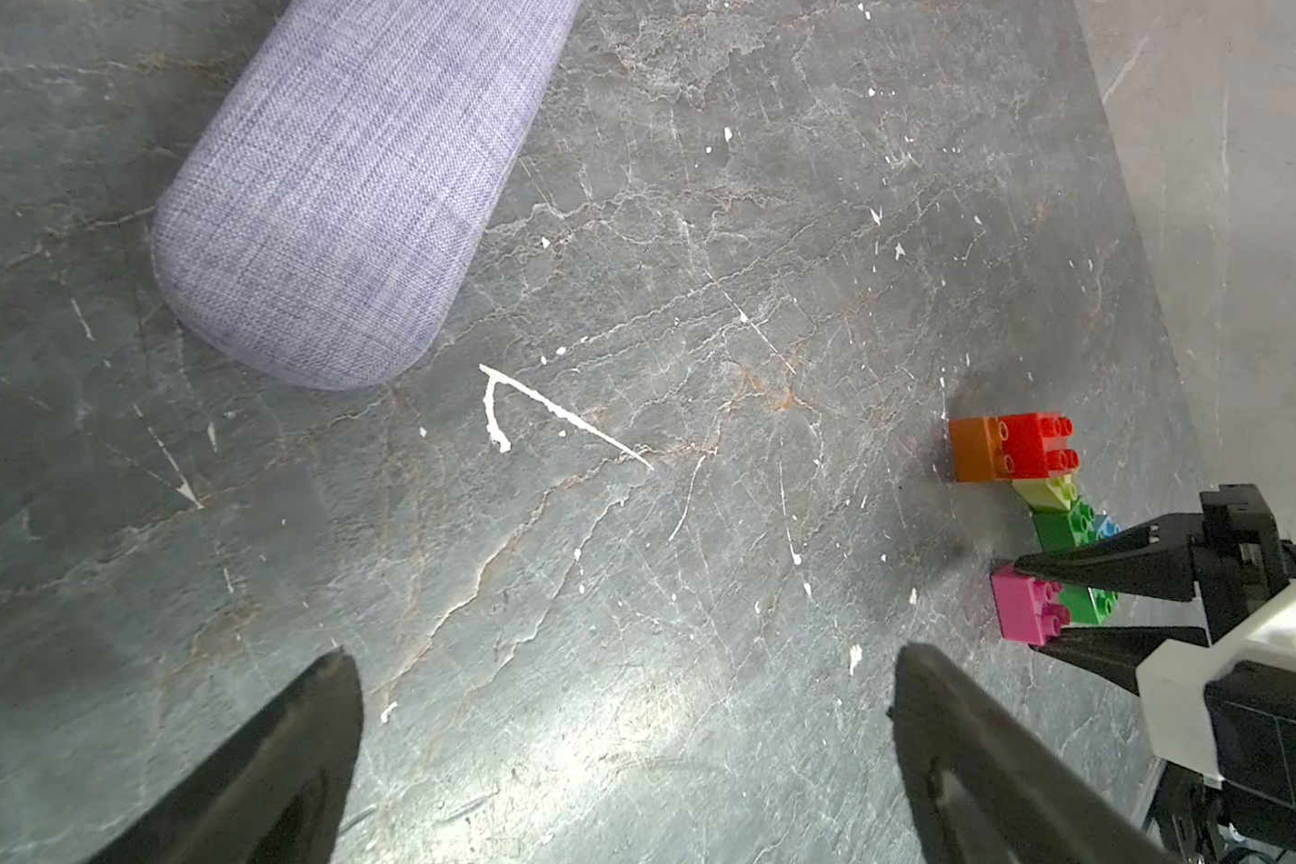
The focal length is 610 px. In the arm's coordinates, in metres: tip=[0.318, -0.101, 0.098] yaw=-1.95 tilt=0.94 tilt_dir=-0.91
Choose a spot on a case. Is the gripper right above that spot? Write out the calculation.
Case: at (372, 118)
Spot straight below the gripper: (446, 631)
Gap right in the picture ≈ -0.041 m
Gap up in the picture ≈ 0.106 m
Picture right, in the arm's axes = (cos(yaw), sin(yaw)) = (cos(-1.95), sin(-1.95)) = (-0.370, -0.929)
Picture up, in the arm's axes = (-sin(yaw), cos(yaw)) = (0.929, -0.370)
Move = gap right * picture right + gap up * picture up = -0.041 * (-0.370, -0.929) + 0.106 * (0.929, -0.370) = (0.114, -0.001) m
New position = tip + move = (0.318, -0.101) + (0.114, -0.001) = (0.432, -0.102) m
Length of the move = sqrt(0.114^2 + (-0.001)^2) = 0.114 m
Lined up (within 0.02 m)? 0.114 >= 0.02, so no
